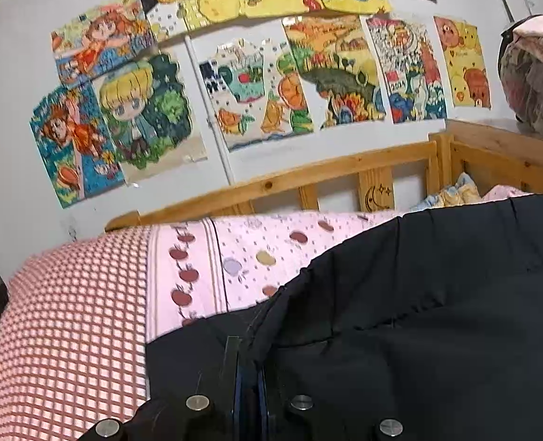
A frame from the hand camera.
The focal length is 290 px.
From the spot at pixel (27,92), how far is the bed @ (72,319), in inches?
About 35.2 inches.
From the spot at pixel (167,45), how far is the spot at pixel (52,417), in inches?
About 33.7 inches.
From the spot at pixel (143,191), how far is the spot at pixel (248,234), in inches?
About 24.0 inches.
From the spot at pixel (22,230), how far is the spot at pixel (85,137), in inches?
About 17.2 inches.
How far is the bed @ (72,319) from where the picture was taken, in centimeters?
About 20.0 centimeters.
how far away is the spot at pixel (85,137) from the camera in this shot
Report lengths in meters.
About 0.718 meters.
